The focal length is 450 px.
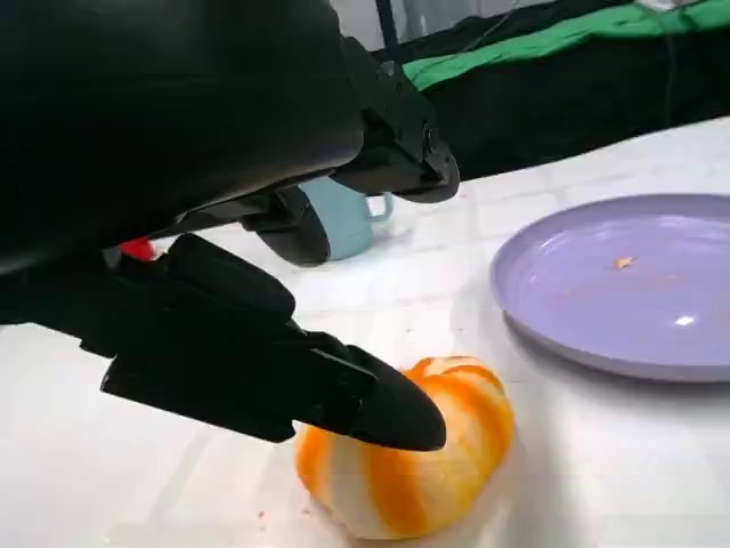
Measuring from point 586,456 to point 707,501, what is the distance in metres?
0.044

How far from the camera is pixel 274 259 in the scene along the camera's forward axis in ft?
1.664

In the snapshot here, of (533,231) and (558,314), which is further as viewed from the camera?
(533,231)

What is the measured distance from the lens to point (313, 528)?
0.676ft

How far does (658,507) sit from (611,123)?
75.6cm

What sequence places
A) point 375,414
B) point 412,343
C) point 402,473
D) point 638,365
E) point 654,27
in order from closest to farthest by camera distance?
point 375,414
point 402,473
point 638,365
point 412,343
point 654,27

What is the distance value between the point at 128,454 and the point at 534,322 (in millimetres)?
270

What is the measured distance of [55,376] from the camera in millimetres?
404

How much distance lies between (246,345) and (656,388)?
21.6 cm

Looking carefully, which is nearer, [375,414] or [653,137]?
[375,414]

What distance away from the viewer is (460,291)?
1.145 ft

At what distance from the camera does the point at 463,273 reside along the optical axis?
371 millimetres

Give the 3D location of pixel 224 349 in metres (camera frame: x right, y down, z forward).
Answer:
(-0.030, 0.015, 0.092)

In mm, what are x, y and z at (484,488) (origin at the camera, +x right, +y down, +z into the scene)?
(51, 96, 201)

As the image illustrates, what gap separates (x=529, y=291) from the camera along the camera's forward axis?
0.311 meters

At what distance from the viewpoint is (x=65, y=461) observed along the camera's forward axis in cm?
29.5

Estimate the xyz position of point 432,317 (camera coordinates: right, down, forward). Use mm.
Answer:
(45, 31, 328)

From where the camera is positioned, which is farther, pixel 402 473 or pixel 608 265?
pixel 608 265

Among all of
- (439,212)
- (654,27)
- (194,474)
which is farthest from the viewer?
(654,27)

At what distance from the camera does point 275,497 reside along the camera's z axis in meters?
0.227

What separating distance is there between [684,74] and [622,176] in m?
0.417

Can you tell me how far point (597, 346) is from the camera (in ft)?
0.822

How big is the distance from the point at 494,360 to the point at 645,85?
0.698 metres
